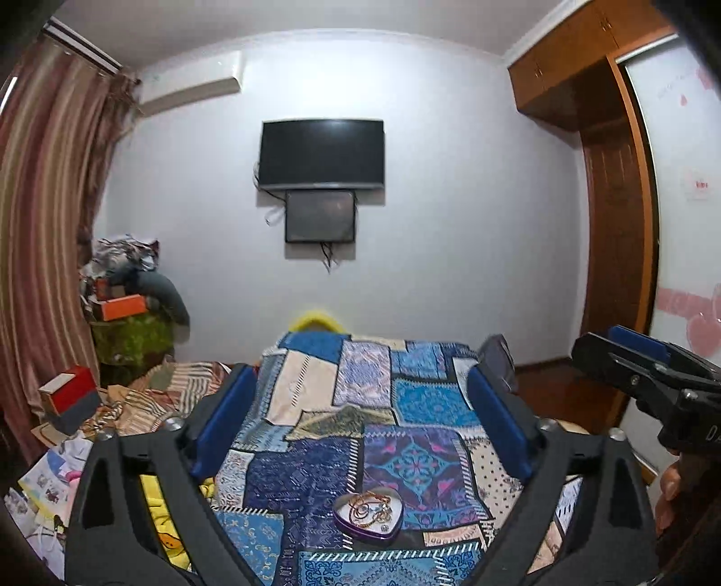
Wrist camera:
**Question:** distance from the spot at x=228, y=354 to the spot at x=402, y=388, in centimetres? No need to be exact. Spell it out.
**Answer:** One hundred thirty-two centimetres

**Question:** Give an estimate of the distance between the spot at x=328, y=78 and the spot at x=433, y=118. (in centimetres) No need to be exact. Spell it out.
**Answer:** Seventy-five centimetres

**Question:** Range to the spot at x=402, y=388, in centimetres? No need to be exact. Spell it out.
**Answer:** Eighty-one centimetres

**Question:** The spot at x=157, y=203 from the spot at x=169, y=336, distance, in centimetres? No need to be exact. Spell it out.
**Answer:** Ninety-two centimetres

**Question:** Guess how far the spot at x=328, y=78 is from the lens. (in centimetres) No need to be exact. Spell it out.
**Answer:** One hundred forty-three centimetres

**Question:** distance from camera to the spot at x=228, y=354, in centimetres? No need to be exact. Spell it out.
**Answer:** One hundred sixty-six centimetres

**Question:** What's the depth of the spot at x=407, y=203 in this frame, in centimetres? No need to be exact. Spell it out.
**Answer:** One hundred sixty-one centimetres

**Question:** What distance is the spot at x=169, y=336 from the camera at, in centimetres? No need to be exact. Spell it out.
**Answer:** One hundred fifty-one centimetres

